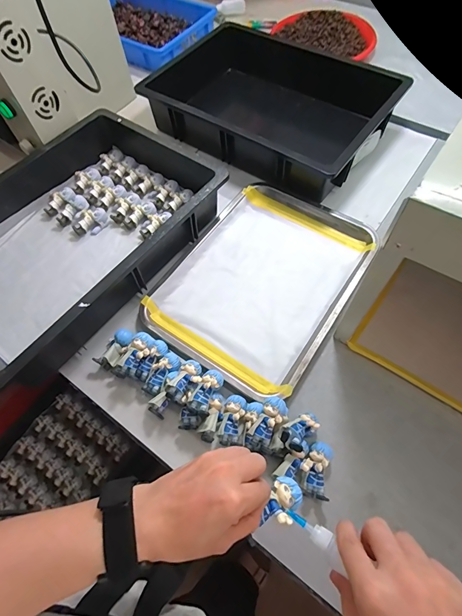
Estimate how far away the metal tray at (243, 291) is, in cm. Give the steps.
Edges: (342, 214), (234, 389)
True span ~ 33.1 cm
Span in pixels = sqrt((342 - 234)**2 + (389 - 214)**2) = 206 px
Focal length ~ 340 px
Distance from the camera = focal length * true span / span in pixels = 340 * 33.1 / 206 = 54.6 cm
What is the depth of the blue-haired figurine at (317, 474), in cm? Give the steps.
Edges: (318, 441), (313, 497)
True span ~ 6.8 cm
Span in pixels = sqrt((318 - 313)**2 + (497 - 441)**2) = 56 px
Distance from the camera = focal length * true span / span in pixels = 340 * 6.8 / 56 = 41.3 cm
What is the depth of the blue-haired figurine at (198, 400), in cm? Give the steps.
Edges: (215, 369), (182, 429)
True span ~ 8.8 cm
Span in pixels = sqrt((215 - 182)**2 + (429 - 369)**2) = 68 px
Distance from the camera = focal length * true span / span in pixels = 340 * 8.8 / 68 = 44.0 cm
